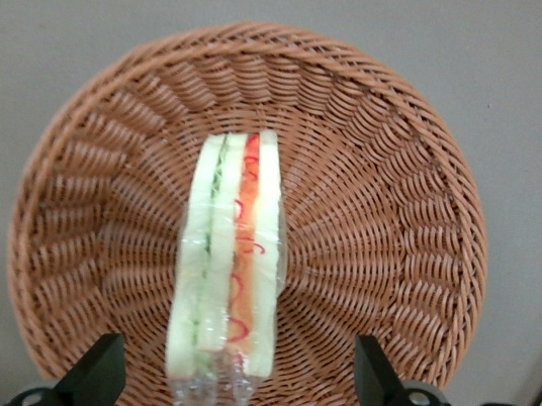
Find the real distance, not the image one, between the sandwich at pixel <230, 273> and the basket at pixel <390, 222>. [cm]
Estimated: 14.7 centimetres.
whats closer to the camera the sandwich at pixel <230, 273> or the basket at pixel <390, 222>
Looks like the sandwich.
Depth estimate for the spot at <456, 301>, please. [cm]
That's 24.5 centimetres.
How much distance separates the camera from the spot at <471, 291>? [cm]
The camera is 24.4 centimetres from the spot at <471, 291>.
Could you estimate how far the spot at <307, 101> is from the camera? [cm]
Roughly 26.2 centimetres.
The spot at <367, 78> — depth? [cm]
Looks like 22.3 centimetres.
How far is the spot at <300, 58> from me, looking through this camera? [cm]
22.4 centimetres from the camera.
how far the spot at <471, 291> from the spot at <367, 78>
[cm]
Looks like 14.7 centimetres.
